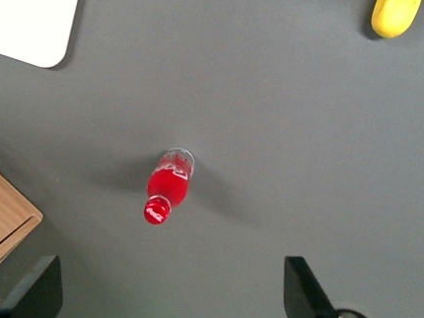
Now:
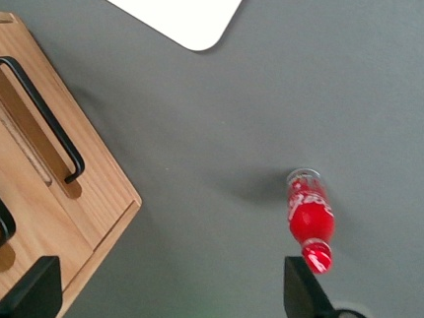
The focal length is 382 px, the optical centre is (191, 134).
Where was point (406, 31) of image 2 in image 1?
[216, 10]
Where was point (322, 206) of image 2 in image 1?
[171, 171]
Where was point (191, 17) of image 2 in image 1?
[38, 39]
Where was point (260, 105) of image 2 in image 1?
[119, 102]
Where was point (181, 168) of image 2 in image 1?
[69, 176]
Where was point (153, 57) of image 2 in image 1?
[17, 82]
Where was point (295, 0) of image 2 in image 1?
[119, 5]
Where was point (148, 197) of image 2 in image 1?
[48, 211]
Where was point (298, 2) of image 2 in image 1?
[121, 6]
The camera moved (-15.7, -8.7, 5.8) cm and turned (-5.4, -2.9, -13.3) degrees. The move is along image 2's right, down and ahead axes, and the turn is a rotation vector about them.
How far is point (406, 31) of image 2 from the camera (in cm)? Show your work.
In image 1: (216, 10)
Lens distortion: small
Corrected for the turn = (216, 10) rotated by (5.4, 2.9, 13.3) degrees = (270, -20)
Parallax in x = 270 - 406 = -136 px
Pixels from centre = 270 - 191 = 79 px
Depth = (focal length * move right - pixels from centre * move ahead) / parallax = (382 * (-15.7) - 79 * 5.8) / (-136) = (-5997.4 - 458.2) / (-136) = -6455.6 / (-136) = 47.5 cm
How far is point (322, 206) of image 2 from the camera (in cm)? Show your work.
In image 1: (171, 171)
Lens distortion: small
Corrected for the turn = (171, 171) rotated by (5.4, 2.9, 13.3) degrees = (186, 132)
Parallax in x = 186 - 322 = -136 px
Pixels from centre = 186 - 191 = -5 px
Depth = (focal length * move right - pixels from centre * move ahead) / parallax = (382 * (-15.7) - (-5) * 5.8) / (-136) = (-5997.4 - (-29)) / (-136) = -5968.4 / (-136) = 43.9 cm
